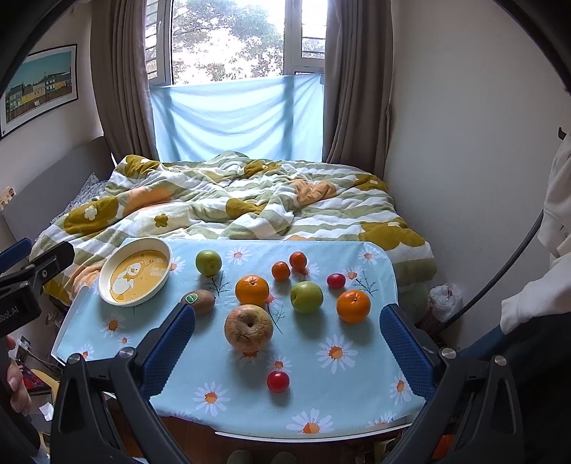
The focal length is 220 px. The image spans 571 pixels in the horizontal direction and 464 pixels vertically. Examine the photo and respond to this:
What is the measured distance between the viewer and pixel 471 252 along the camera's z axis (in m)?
0.581

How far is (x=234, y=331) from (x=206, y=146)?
1594 mm

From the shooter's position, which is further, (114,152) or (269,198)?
(114,152)

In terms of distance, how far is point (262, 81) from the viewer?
1.206 m

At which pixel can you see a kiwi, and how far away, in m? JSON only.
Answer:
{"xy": [201, 302], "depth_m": 0.341}

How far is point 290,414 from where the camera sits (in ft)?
0.764

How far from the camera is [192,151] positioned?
151.1cm

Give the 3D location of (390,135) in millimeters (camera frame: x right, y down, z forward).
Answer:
(671, -701, 1167)

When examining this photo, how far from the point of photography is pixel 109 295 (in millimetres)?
348

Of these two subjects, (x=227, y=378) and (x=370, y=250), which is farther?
(x=370, y=250)

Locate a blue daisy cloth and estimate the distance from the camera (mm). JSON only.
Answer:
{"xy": [321, 403], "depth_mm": 245}

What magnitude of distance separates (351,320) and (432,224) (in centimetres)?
79.1

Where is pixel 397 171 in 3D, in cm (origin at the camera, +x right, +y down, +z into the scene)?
(67.2, -44.0, 114.7)

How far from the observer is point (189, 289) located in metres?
0.396

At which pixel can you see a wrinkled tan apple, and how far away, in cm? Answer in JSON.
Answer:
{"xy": [248, 329], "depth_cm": 28.1}

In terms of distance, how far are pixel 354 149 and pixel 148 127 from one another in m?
1.492

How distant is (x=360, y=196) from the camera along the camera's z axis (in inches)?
39.54

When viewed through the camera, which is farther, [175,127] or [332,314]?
[175,127]

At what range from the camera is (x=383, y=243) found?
2.095 ft

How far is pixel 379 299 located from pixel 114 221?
3.666 feet
